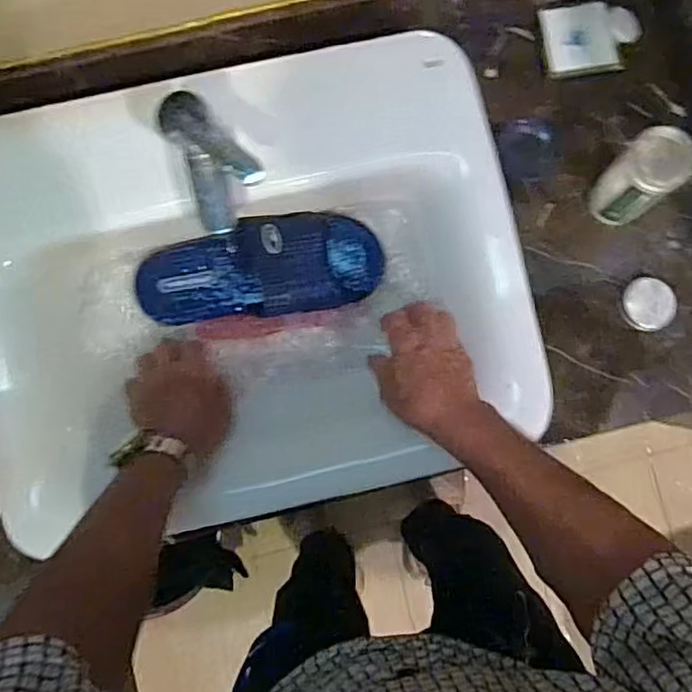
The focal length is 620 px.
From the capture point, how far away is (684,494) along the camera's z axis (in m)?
1.34

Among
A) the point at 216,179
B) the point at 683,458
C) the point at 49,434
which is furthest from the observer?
the point at 683,458

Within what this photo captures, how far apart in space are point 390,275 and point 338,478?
0.24 m

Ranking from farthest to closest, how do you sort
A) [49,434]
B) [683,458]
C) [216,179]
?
1. [683,458]
2. [49,434]
3. [216,179]

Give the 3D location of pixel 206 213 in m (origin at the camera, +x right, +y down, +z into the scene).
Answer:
(-0.126, -0.123, 0.587)

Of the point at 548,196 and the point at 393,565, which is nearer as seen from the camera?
the point at 548,196

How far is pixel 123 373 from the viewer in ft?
2.44

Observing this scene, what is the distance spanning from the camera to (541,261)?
0.72 meters

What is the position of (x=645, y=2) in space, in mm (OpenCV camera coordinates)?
(348, -399, 683)

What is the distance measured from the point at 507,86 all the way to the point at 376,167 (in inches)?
8.43

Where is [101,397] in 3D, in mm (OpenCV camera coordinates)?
(-269, 56, 725)

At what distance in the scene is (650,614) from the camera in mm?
381

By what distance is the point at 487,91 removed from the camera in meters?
0.75

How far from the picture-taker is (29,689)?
370 millimetres

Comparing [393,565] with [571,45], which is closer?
[571,45]

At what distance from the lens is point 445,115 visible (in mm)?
644

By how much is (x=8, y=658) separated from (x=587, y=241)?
2.173 feet

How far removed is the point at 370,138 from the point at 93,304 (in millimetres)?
365

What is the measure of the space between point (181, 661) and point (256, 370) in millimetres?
877

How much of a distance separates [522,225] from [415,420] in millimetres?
298

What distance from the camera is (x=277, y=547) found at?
142.8cm

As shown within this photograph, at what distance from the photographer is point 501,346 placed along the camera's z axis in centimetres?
64.8

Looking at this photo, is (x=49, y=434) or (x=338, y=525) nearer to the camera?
(x=49, y=434)
